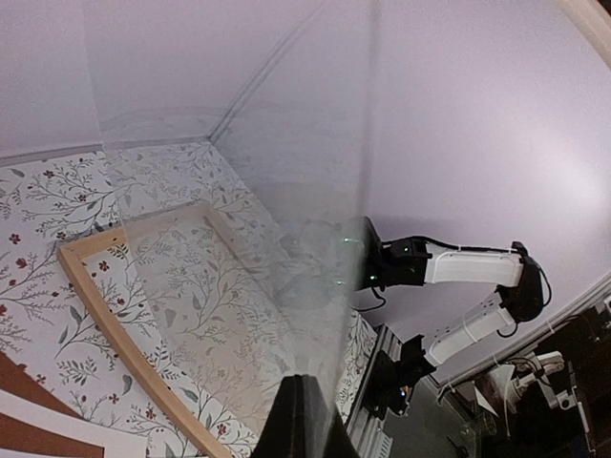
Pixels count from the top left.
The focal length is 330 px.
the depth at the surface at (x=196, y=38)?
1) 71.0 centimeters
2) 49.1 centimeters
3) 33.9 centimeters
4) 23.5 centimeters
-> 2
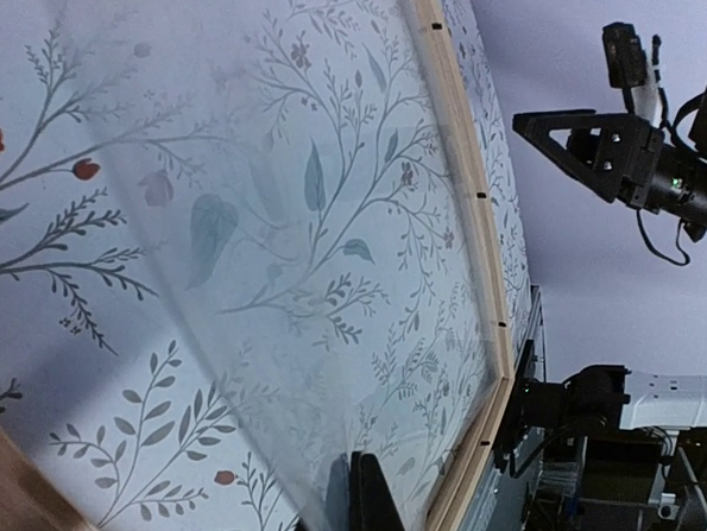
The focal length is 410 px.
the depth at the surface at (x=434, y=465)?
1) 61.4 centimeters
2) 28.4 centimeters
3) 132.8 centimeters
4) 13.1 centimeters
-> 2
